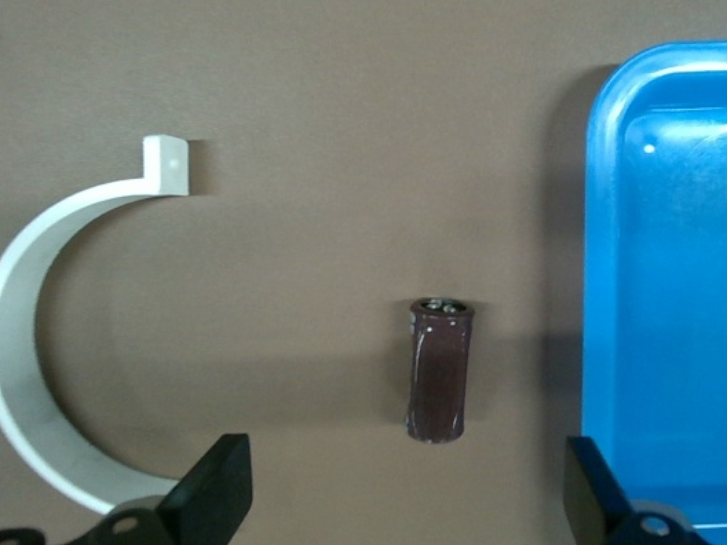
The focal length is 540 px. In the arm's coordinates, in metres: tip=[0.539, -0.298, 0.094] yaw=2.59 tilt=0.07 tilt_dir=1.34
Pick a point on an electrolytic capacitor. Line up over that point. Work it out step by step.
Electrolytic capacitor: at (441, 370)
Where the gripper would land: (414, 375)
Gap right in the picture ≈ 0.011 m
Gap up in the picture ≈ 0.002 m
Picture right, in the arm's axes = (cos(yaw), sin(yaw)) = (cos(2.59), sin(2.59)) = (-0.852, 0.524)
Picture up, in the arm's axes = (-sin(yaw), cos(yaw)) = (-0.524, -0.852)
Move = gap right × picture right + gap up × picture up = 0.011 × (-0.852, 0.524) + 0.002 × (-0.524, -0.852) = (-0.010, 0.004) m
New position = tip + move = (0.539, -0.298) + (-0.010, 0.004) = (0.529, -0.294) m
Distance to move = √((-0.010)² + 0.004²) = 0.011 m
Lined up before moving (within 0.02 m)? 0.011 < 0.02, so yes
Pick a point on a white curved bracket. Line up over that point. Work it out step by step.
White curved bracket: at (15, 339)
Where the gripper would land: (414, 375)
Gap right in the picture ≈ -0.186 m
Gap up in the picture ≈ 0.017 m
Picture right, in the arm's axes = (cos(yaw), sin(yaw)) = (cos(2.59), sin(2.59)) = (-0.852, 0.524)
Picture up, in the arm's axes = (-sin(yaw), cos(yaw)) = (-0.524, -0.852)
Move = gap right × picture right + gap up × picture up = -0.186 × (-0.852, 0.524) + 0.017 × (-0.524, -0.852) = (0.150, -0.112) m
New position = tip + move = (0.539, -0.298) + (0.150, -0.112) = (0.689, -0.410) m
Distance to move = √(0.150² + (-0.112)²) = 0.187 m
Lined up before moving (within 0.02 m)? 0.187 ≥ 0.02, so no
